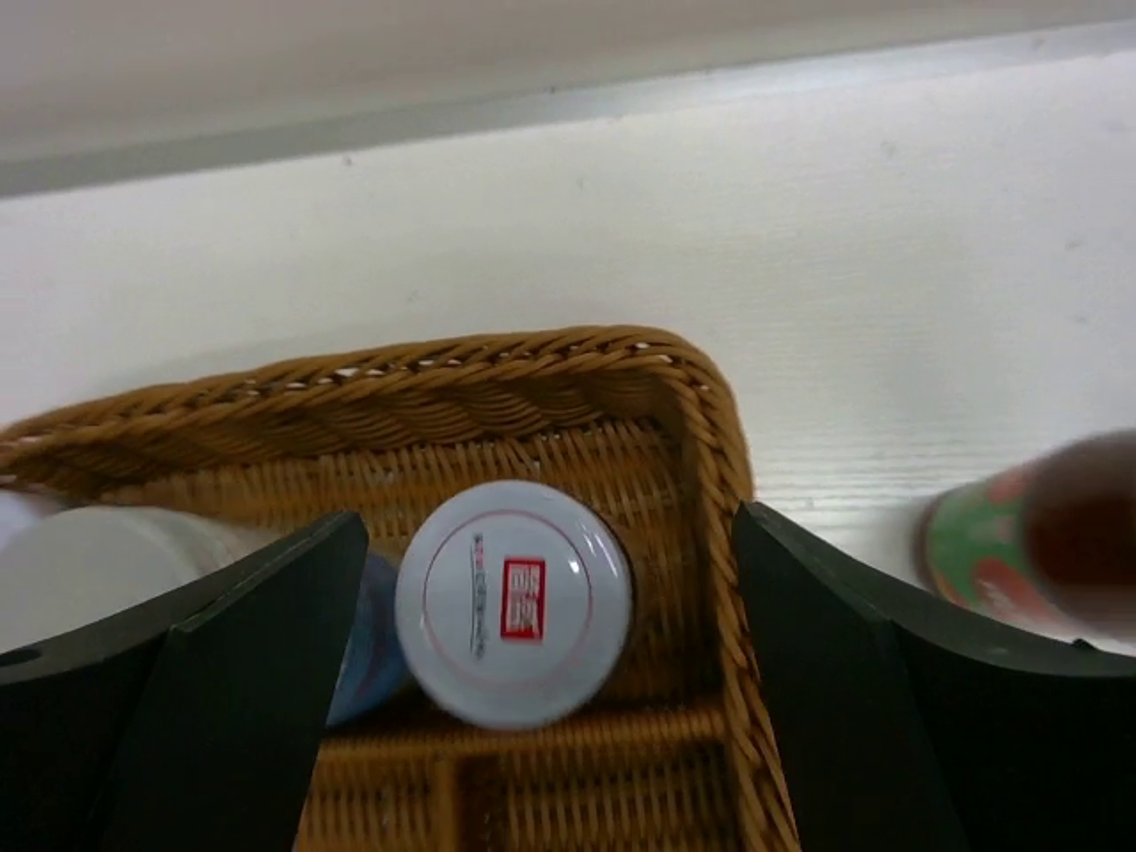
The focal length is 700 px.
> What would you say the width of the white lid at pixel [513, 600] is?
~6.1 centimeters.
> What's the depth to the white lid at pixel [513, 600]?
~17.6 centimeters.
